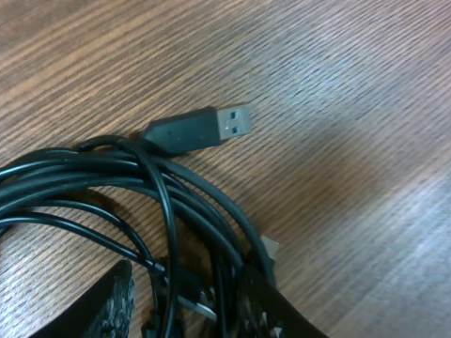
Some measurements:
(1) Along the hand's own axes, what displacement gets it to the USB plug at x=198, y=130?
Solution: right 0.4 centimeters, up 3.5 centimeters, forward 4.0 centimeters
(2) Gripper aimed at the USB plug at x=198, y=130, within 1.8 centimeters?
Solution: no
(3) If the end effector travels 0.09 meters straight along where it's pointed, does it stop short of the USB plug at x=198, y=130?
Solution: no
